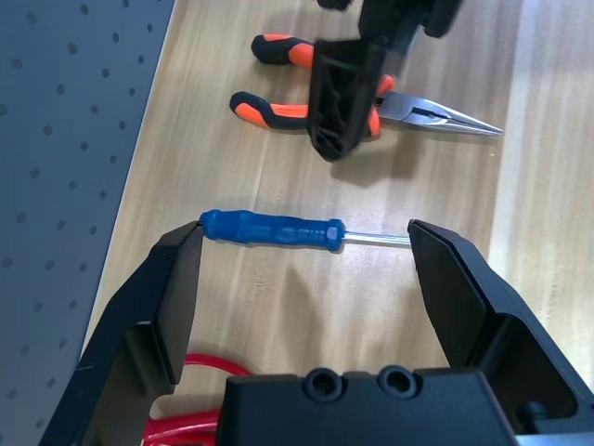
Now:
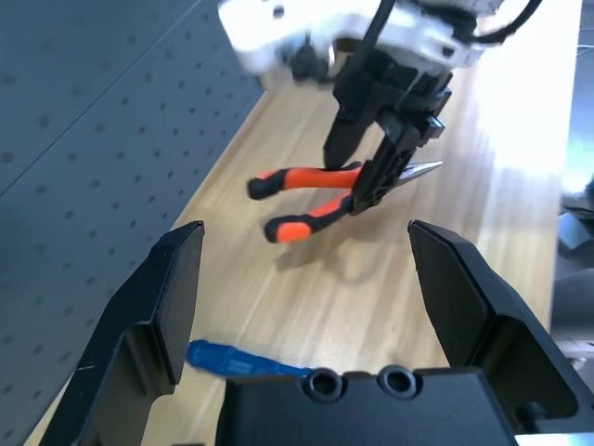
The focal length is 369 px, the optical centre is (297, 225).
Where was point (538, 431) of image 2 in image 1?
on the gripper
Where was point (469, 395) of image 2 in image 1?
on the gripper
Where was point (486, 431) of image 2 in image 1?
on the gripper
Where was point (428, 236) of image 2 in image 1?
on the gripper
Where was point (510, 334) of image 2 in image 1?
on the gripper
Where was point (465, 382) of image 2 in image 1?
on the gripper
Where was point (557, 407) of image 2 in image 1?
on the gripper
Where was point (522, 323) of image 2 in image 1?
on the gripper
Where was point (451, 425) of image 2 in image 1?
on the gripper
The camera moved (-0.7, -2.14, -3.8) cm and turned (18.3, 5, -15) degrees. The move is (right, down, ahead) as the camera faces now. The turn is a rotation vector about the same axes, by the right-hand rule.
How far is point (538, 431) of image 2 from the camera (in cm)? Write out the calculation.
Match in image 1: it moves with the camera, so can't triangulate
Depth ≈ 6.0 cm
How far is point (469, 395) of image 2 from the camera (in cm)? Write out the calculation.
Match in image 1: it moves with the camera, so can't triangulate
Depth ≈ 6.0 cm
